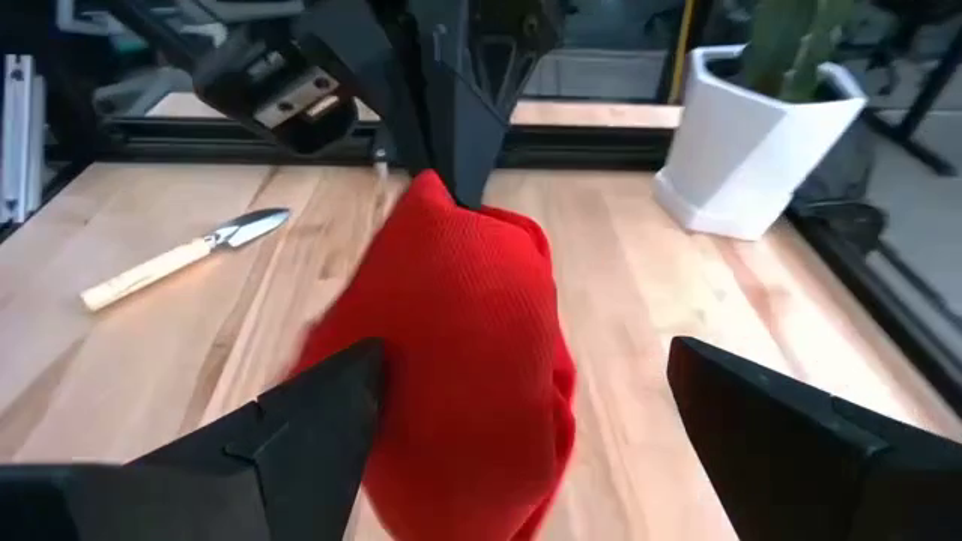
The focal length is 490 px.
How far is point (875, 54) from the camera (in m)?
3.355
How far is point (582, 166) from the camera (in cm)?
54.5
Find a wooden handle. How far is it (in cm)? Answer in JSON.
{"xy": [105, 293], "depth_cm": 35.2}
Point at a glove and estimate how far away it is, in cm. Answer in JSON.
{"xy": [448, 293], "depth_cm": 10.4}
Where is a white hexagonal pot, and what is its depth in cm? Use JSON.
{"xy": [753, 142], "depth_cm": 39.3}
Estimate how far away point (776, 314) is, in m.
0.391
